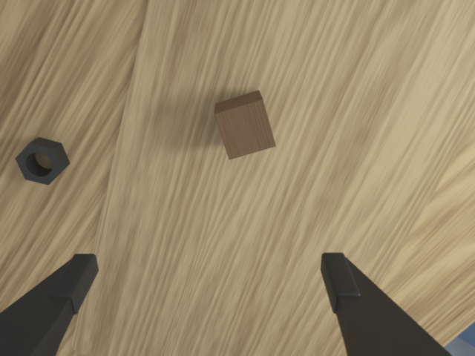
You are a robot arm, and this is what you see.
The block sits 22.4 cm from the gripper's fingertips.
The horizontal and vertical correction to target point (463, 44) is 21.5 cm right and 3.5 cm up.
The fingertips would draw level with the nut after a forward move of 25.1 cm.
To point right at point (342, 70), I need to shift 10.6 cm right and 1.3 cm up.
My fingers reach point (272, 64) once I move 4.0 cm right, 1.9 cm up and 26.9 cm forward.
